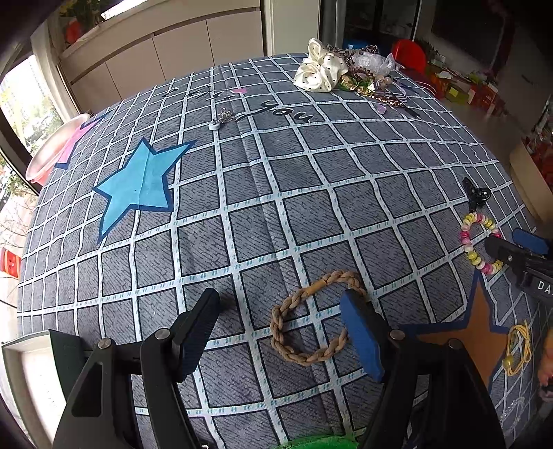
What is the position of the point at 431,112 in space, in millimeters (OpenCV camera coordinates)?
(253, -207, 242)

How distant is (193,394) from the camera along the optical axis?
0.311ft

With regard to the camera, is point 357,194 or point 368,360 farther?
point 357,194

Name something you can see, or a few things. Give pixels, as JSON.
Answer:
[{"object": "braided rope bracelet", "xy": [307, 317]}]

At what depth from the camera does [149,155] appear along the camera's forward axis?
18.6cm

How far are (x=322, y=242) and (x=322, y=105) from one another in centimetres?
18.1

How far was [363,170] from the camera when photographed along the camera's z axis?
167 mm

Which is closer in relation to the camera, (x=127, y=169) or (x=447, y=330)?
(x=447, y=330)

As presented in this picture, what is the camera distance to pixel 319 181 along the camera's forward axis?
161 millimetres

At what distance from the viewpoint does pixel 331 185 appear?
6.23 inches

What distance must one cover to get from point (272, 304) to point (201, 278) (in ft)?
0.160

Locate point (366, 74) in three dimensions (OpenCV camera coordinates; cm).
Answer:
(13.6, -25.4, 24.2)

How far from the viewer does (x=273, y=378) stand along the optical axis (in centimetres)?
10.1

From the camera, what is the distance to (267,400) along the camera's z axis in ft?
0.311

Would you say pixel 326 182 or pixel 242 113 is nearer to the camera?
pixel 326 182

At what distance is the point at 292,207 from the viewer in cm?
15.1

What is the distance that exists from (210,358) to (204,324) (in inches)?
1.46

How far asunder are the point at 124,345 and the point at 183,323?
1.15 inches
